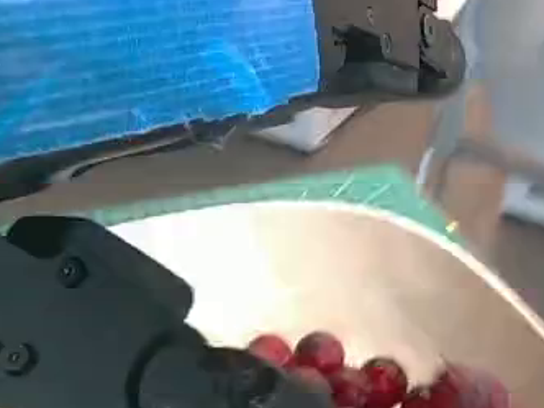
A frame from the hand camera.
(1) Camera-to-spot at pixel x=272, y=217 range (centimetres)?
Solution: 29.0
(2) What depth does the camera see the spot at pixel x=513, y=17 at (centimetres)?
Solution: 100.3
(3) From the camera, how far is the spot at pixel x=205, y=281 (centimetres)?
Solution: 28.6
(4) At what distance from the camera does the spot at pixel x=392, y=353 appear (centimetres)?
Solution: 27.9
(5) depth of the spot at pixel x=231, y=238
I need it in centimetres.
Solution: 28.7
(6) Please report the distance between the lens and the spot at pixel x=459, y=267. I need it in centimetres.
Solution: 26.8
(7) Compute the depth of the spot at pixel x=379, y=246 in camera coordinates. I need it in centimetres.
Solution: 29.0
